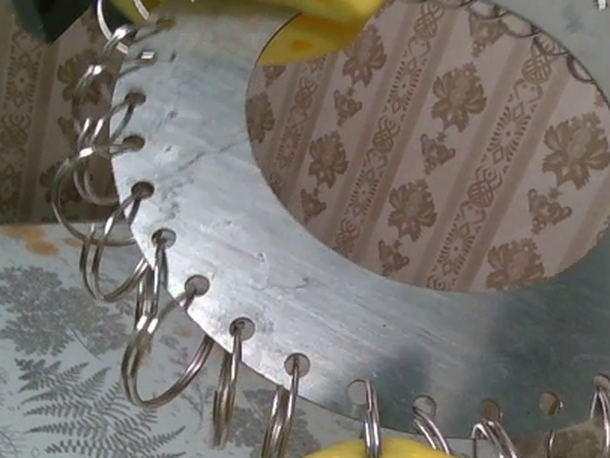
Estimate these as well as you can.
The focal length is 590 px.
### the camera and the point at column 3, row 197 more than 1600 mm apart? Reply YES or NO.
NO

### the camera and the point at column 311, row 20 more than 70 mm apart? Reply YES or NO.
YES

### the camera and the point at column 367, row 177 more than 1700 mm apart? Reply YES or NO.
NO

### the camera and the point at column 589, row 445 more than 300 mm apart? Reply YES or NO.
YES

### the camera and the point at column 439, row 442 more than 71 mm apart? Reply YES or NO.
YES

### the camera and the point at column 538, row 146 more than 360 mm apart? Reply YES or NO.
YES

